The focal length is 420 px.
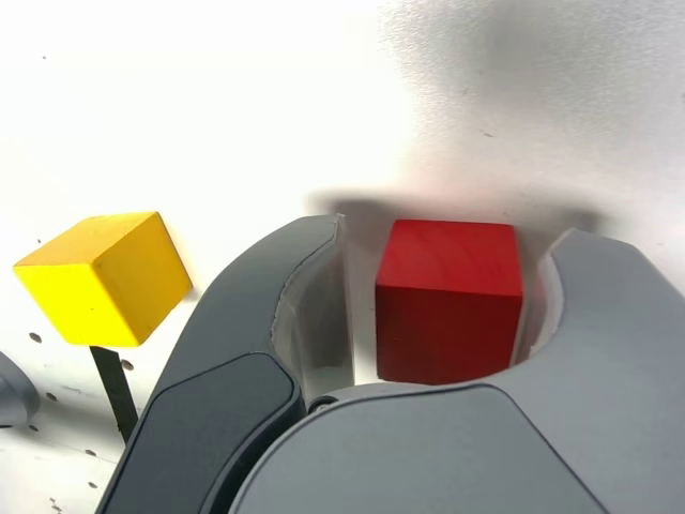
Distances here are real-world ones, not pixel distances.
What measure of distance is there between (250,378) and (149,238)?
12.1 cm

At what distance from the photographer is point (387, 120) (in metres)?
0.130

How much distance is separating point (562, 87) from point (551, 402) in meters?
0.092

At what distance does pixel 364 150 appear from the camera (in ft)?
0.451

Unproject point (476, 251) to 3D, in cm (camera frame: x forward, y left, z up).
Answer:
(12.6, -4.1, 0.2)

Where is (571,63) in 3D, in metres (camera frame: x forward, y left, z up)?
(0.110, -0.061, 0.051)

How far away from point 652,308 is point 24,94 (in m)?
0.209

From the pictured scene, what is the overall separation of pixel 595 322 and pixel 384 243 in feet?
0.297

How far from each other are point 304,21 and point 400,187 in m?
0.058

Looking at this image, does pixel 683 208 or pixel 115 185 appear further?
pixel 115 185

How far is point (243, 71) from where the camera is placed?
13.3cm

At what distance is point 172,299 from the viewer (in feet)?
0.601

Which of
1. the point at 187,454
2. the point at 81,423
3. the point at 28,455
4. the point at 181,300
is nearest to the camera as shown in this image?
the point at 187,454

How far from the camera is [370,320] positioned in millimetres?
179

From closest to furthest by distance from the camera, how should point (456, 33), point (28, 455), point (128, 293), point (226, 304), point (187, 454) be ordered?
point (187, 454) < point (226, 304) < point (456, 33) < point (128, 293) < point (28, 455)

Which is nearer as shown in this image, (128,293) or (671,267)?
(671,267)

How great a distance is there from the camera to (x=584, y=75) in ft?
0.362

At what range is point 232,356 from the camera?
0.075m

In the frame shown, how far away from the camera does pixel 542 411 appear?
0.057 m

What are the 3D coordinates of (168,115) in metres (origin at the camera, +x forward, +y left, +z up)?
(0.148, 0.061, 0.051)

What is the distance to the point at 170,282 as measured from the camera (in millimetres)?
182

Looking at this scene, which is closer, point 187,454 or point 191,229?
point 187,454

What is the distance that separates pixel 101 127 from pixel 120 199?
0.031 metres
